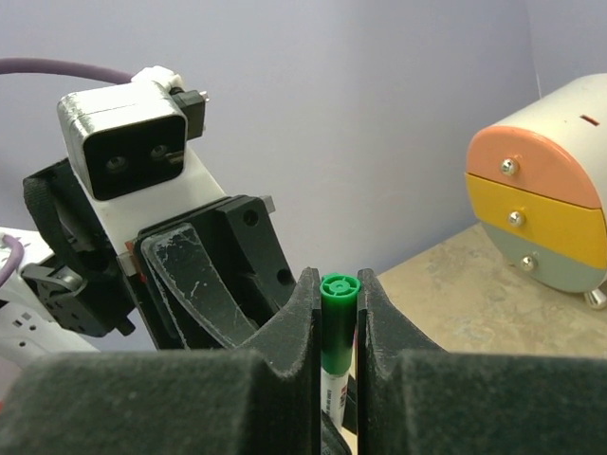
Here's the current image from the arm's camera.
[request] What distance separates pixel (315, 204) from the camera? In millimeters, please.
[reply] ~747 millimeters
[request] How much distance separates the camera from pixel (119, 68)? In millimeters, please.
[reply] ~620 millimeters
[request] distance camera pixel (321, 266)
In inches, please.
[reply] ~31.3 inches
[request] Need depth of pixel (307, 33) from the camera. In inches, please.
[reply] ~25.3 inches
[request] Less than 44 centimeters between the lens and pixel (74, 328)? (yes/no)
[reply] Yes
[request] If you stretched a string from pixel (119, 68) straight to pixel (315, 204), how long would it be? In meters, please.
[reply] ~0.367 meters
